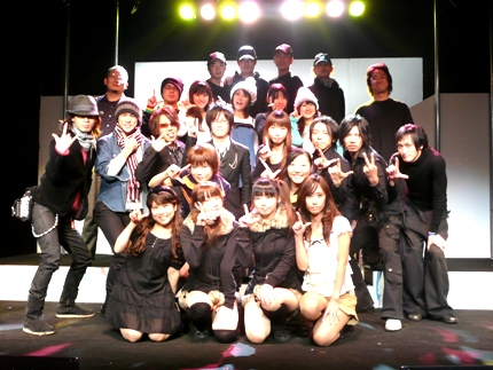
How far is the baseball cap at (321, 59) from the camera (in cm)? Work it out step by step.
Edges: (313, 63), (332, 63)
True size ≈ 18.7 cm
Size in pixels = 332 − 313 = 19 px
Focal length ≈ 680 px
Distance = focal length × true size ÷ size in pixels = 680 × 18.7 ÷ 19 = 669.3 cm
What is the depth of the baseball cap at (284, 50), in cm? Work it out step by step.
Edges: (274, 50), (293, 52)
True size ≈ 18.2 cm
Size in pixels = √((293 − 274)² + (52 − 50)²) = 19 px
Distance = focal length × true size ÷ size in pixels = 680 × 18.2 ÷ 19 = 651.4 cm
